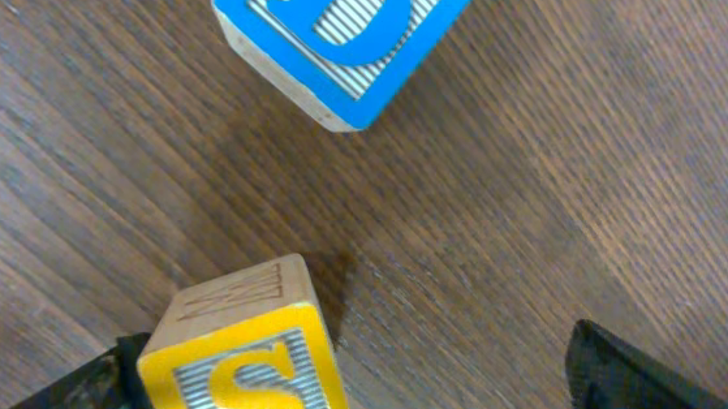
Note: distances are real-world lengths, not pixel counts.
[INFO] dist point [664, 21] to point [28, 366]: 18.6 cm.
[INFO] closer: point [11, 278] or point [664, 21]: Point [11, 278].
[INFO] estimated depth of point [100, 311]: 9.8 cm.
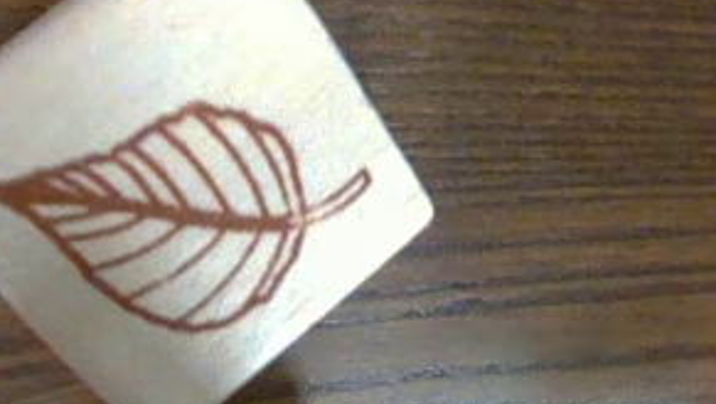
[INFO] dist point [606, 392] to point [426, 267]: 4.0 cm.
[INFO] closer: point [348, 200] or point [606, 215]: Point [348, 200].
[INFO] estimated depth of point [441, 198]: 10.5 cm.
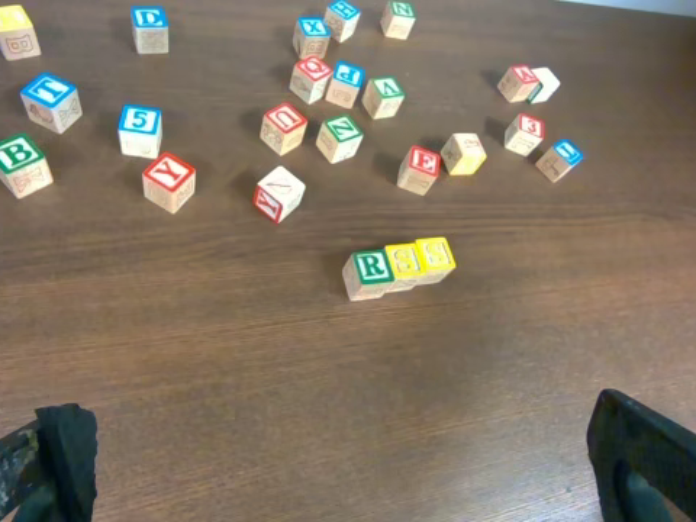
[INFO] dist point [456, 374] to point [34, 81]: 42.4 cm.
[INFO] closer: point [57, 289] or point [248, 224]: Point [57, 289].
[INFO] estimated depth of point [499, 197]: 51.0 cm.
